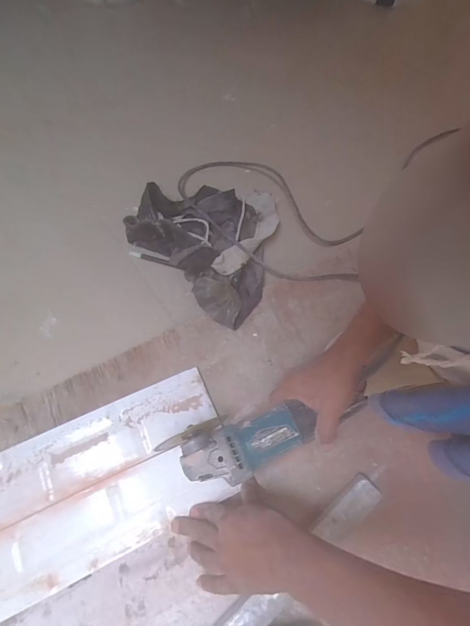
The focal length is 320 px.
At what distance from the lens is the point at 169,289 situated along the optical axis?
558 mm

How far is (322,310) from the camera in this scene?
54.0 cm

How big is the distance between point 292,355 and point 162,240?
0.303 m

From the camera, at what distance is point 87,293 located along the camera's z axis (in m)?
0.553

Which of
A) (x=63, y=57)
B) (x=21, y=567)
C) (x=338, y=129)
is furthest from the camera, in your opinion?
(x=338, y=129)

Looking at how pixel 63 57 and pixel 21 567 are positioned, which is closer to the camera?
pixel 21 567

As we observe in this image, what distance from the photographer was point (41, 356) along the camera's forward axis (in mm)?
501

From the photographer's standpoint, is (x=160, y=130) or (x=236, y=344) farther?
(x=160, y=130)

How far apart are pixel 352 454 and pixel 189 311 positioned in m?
0.337

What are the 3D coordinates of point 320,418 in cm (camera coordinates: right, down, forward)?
(10.0, 12.3, 37.0)

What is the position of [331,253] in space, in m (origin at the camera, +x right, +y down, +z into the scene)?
(0.179, -0.110, 0.586)

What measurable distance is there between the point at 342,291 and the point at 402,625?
42.3 cm

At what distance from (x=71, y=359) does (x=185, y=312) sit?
0.638 ft

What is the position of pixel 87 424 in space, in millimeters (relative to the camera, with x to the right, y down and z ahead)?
(-210, 159, 452)

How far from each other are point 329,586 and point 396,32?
4.650 ft

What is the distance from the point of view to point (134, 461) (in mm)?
438

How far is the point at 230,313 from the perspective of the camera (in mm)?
509

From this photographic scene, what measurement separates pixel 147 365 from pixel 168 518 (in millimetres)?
209

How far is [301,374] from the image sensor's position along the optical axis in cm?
39.7

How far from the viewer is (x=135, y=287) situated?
22.18 inches

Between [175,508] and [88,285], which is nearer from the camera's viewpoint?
[175,508]

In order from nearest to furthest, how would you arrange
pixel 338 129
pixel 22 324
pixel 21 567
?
1. pixel 21 567
2. pixel 22 324
3. pixel 338 129

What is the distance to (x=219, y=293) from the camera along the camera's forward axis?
0.513m
